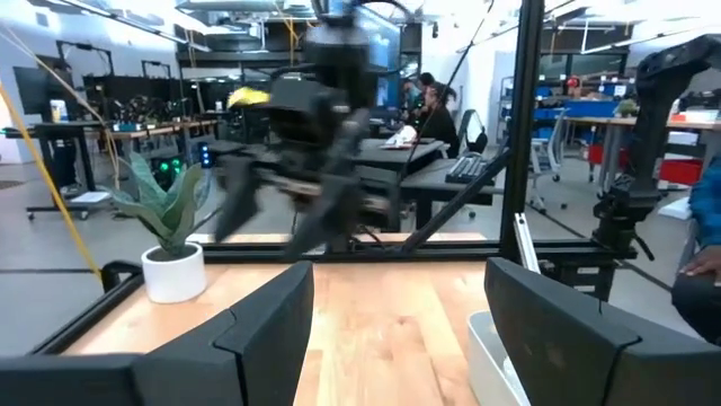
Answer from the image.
proximity winner the surface at [293, 185] vs the surface at [192, 259] - The surface at [293, 185].
the surface at [455, 347] z-depth - 502 mm.
the surface at [455, 347]–the surface at [573, 275] distance - 447 mm.
depth at the surface at [312, 186] - 313 mm.
the surface at [96, 235] camera distance - 3261 mm.
camera depth of the surface at [507, 156] - 725 mm.
estimated depth of the surface at [573, 275] - 795 mm.
